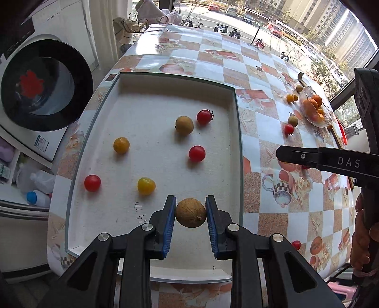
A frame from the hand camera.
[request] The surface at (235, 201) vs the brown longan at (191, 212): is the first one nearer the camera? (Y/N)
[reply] N
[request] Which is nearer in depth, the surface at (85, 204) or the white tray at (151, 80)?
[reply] the surface at (85, 204)
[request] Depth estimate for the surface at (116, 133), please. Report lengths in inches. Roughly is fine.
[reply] 8 in
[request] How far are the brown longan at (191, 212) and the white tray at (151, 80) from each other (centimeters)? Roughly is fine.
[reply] 23 cm
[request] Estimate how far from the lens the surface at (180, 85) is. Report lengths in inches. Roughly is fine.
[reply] 9 in
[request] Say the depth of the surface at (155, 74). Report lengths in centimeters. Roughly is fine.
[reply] 21 cm
